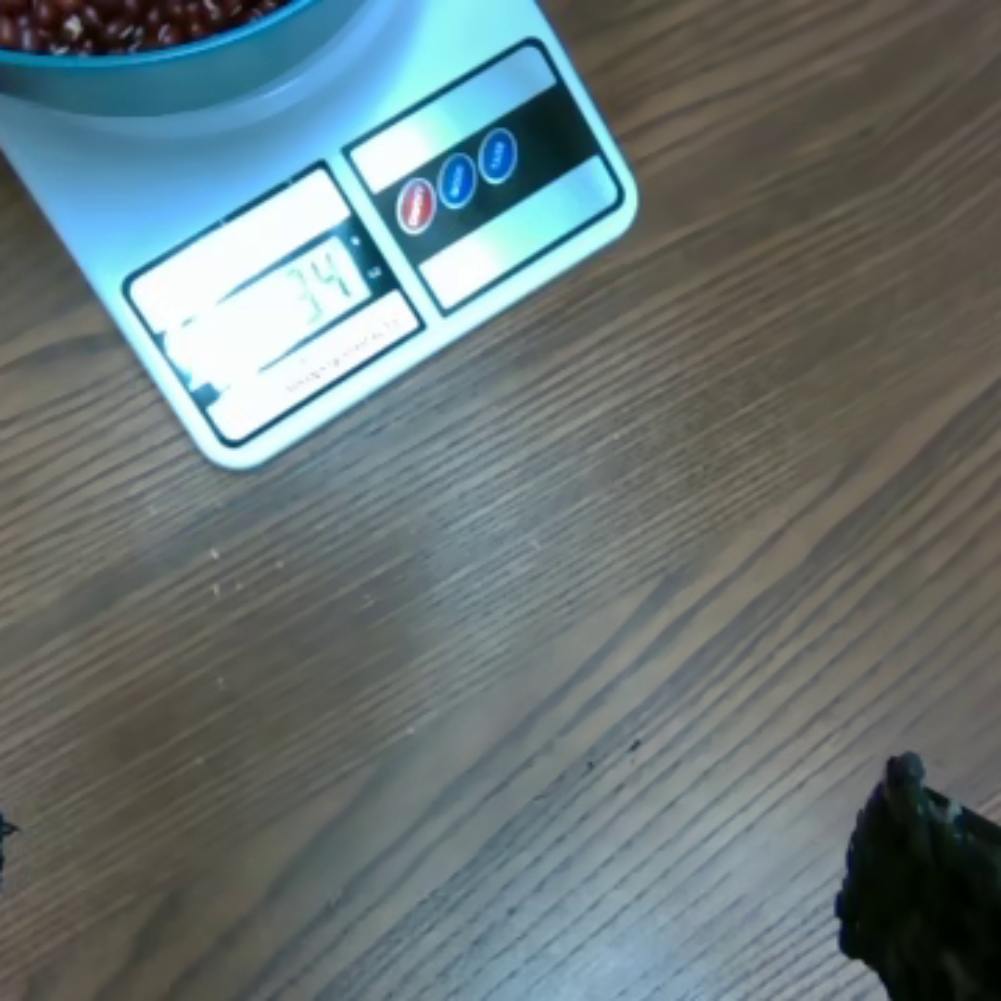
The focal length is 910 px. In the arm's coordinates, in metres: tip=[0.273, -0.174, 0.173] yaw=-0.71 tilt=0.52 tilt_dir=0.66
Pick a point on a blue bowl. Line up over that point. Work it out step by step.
Blue bowl: at (187, 79)
Going straight down, the gripper lands at: (367, 641)
Gap right in the picture ≈ -0.044 m
Gap up in the picture ≈ 0.135 m
Picture right, in the arm's axes = (cos(yaw), sin(yaw)) = (cos(-0.71), sin(-0.71)) = (0.758, -0.652)
Picture up, in the arm's axes = (-sin(yaw), cos(yaw)) = (0.652, 0.758)
Move = gap right × picture right + gap up × picture up = -0.044 × (0.758, -0.652) + 0.135 × (0.652, 0.758) = (0.055, 0.131) m
Goal = tip + move = (0.273, -0.174) + (0.055, 0.131) = (0.328, -0.043) m
Distance to move = √(0.055² + 0.131²) = 0.142 m
Lined up to begin with (within 0.02 m)? 0.142 ≥ 0.02, so no
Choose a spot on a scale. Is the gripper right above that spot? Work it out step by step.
Scale: at (304, 226)
Going straight down, the gripper lands at: (367, 641)
Gap right in the picture ≈ -0.020 m
Gap up in the picture ≈ 0.120 m
Picture right, in the arm's axes = (cos(yaw), sin(yaw)) = (cos(-0.71), sin(-0.71)) = (0.758, -0.652)
Picture up, in the arm's axes = (-sin(yaw), cos(yaw)) = (0.652, 0.758)
Move = gap right × picture right + gap up × picture up = -0.020 × (0.758, -0.652) + 0.120 × (0.652, 0.758) = (0.063, 0.104) m
Goal = tip + move = (0.273, -0.174) + (0.063, 0.104) = (0.336, -0.070) m
Distance to move = √(0.063² + 0.104²) = 0.122 m
Lined up (within 0.02 m)? 0.122 ≥ 0.02, so no
